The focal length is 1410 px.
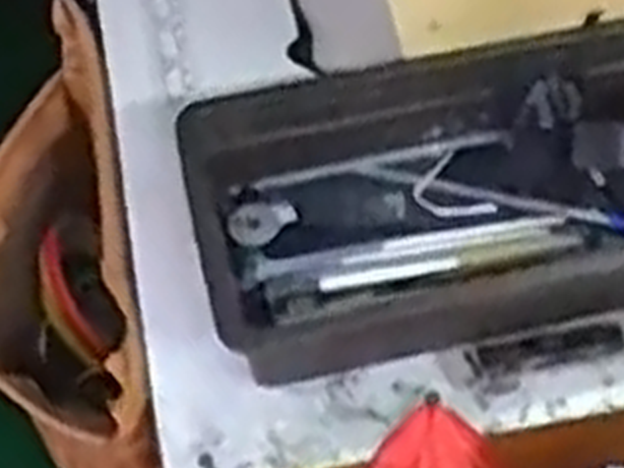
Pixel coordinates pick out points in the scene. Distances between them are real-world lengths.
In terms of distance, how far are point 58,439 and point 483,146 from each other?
24.6 cm

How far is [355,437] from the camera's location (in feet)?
1.835

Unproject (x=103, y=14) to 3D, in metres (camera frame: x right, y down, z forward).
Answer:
(-0.101, -0.107, 0.687)

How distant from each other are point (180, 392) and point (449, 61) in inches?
7.07

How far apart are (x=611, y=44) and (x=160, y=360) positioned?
9.26 inches

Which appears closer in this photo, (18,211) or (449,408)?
(449,408)

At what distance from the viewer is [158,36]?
0.684 metres

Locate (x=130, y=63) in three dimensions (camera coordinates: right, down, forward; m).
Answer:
(-0.086, -0.081, 0.673)

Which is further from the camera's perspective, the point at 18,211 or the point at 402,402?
the point at 18,211

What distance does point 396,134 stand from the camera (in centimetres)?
62.2

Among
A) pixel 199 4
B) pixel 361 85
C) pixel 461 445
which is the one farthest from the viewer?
pixel 199 4

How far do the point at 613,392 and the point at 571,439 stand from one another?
2.6 centimetres

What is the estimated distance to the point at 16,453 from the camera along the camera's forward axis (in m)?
1.396

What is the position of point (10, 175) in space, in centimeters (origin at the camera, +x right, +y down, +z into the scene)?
(-15.4, -3.0, 72.3)

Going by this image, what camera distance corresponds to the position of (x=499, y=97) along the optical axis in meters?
0.616

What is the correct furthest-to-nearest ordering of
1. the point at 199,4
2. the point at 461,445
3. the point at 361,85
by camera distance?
1. the point at 199,4
2. the point at 361,85
3. the point at 461,445

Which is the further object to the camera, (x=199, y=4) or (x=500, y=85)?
(x=199, y=4)

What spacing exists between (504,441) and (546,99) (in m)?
0.154

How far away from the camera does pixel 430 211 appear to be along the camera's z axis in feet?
1.982

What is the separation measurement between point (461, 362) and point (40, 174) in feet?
0.921

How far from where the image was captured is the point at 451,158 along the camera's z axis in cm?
62.2

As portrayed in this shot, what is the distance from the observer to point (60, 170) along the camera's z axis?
756 millimetres

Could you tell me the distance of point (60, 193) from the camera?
767 mm
